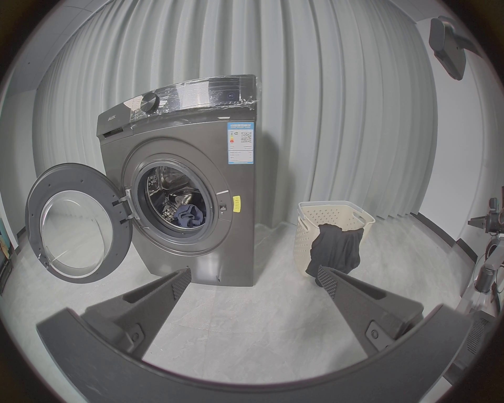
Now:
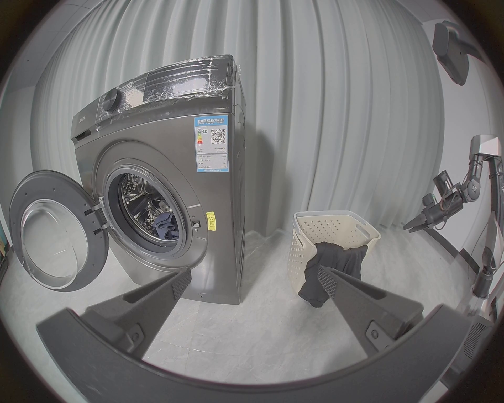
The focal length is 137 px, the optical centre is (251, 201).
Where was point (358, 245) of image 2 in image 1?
[355, 228]
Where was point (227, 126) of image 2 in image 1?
[253, 130]
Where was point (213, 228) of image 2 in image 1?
[238, 210]
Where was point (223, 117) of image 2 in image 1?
[250, 123]
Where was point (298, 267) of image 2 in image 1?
[303, 250]
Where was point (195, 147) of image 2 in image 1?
[227, 145]
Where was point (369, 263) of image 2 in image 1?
[368, 250]
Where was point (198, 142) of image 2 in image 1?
[230, 141]
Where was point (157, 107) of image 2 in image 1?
[196, 112]
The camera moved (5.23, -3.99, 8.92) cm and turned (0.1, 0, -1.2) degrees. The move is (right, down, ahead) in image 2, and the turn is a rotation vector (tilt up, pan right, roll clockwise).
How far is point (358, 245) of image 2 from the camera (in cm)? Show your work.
Match in image 1: (355, 228)
Lens distortion: too large to triangulate
Depth by eye ≈ 57.6 cm
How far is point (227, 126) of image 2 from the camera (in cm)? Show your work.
Match in image 1: (253, 130)
Lens distortion: too large to triangulate
Depth by eye ≈ 23.2 cm
